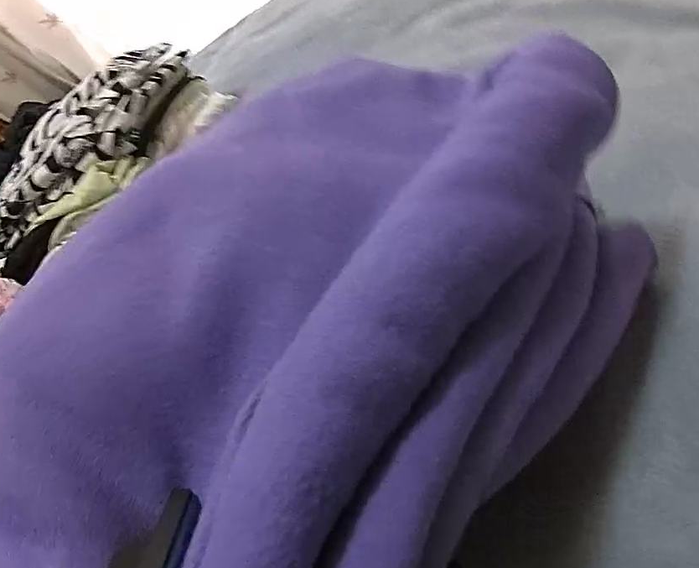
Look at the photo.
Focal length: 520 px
Estimate how far from the lens the surface at (248, 507) is. Report lengths in centimetres. A rough figure will do. Reply in plain English.
=> 7cm.
How far off is the surface at (69, 72) from whoever took this picture? Report lengths in centimetres. A rough figure will do. Reply in plain English.
=> The depth is 138cm.
Work out how far the surface at (174, 334) is from the camera's viewpoint. Report lengths in centimetres. A rough figure will do. Reply in plain English.
=> Approximately 12cm.
Any idea how far the surface at (280, 328) is from the surface at (64, 426)? Report lengths in centimetres. A rough figure will do. Reply in plain English.
=> Roughly 6cm.
Can you tell me whether the surface at (221, 37) or the surface at (67, 330) is closer to the camera? Reply in plain English.
=> The closer one is the surface at (67, 330).
the depth at the surface at (280, 328)? Report lengths in centimetres. A rough figure will do. Reply in plain English.
=> Approximately 12cm.
Estimate depth: the surface at (64, 426). Report lengths in centimetres. A rough figure will do. Reply in plain English.
=> About 11cm.
Distance between the surface at (69, 72) and the surface at (174, 334) please
Report lengths in centimetres. A rough figure will do. Reply in plain English.
=> Looks like 167cm.
